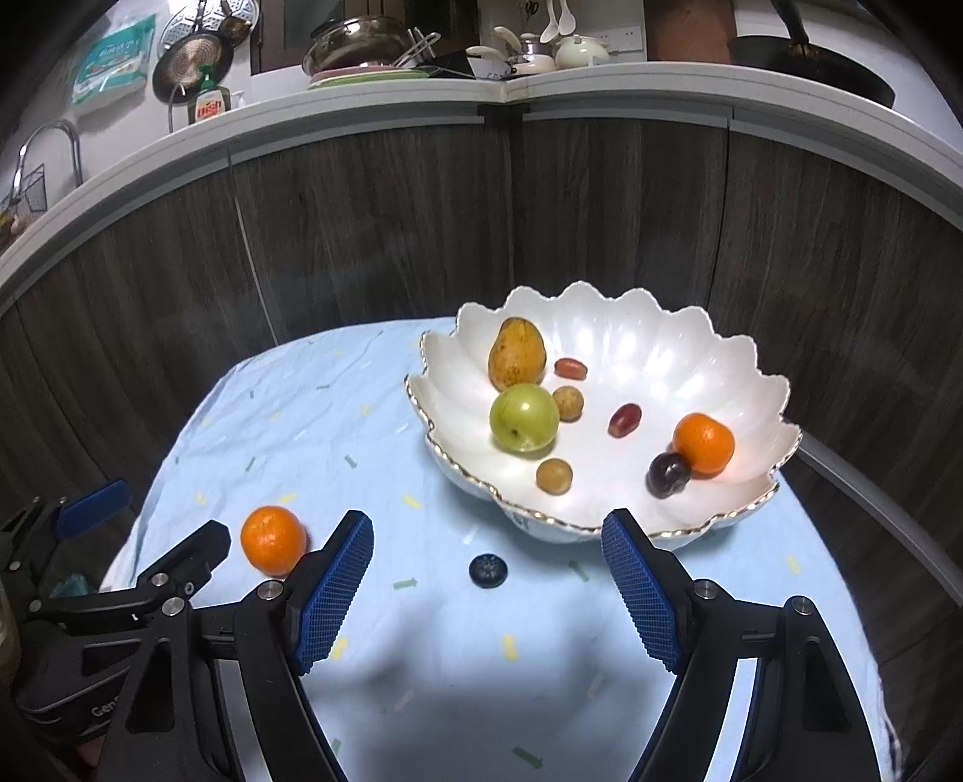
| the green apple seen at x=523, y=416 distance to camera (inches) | 9.5 |
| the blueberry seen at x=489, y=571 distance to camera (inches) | 7.6 |
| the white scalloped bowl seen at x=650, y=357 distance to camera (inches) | 12.9 |
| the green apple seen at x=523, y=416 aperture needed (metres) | 0.047 |
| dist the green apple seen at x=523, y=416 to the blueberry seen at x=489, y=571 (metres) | 0.101 |
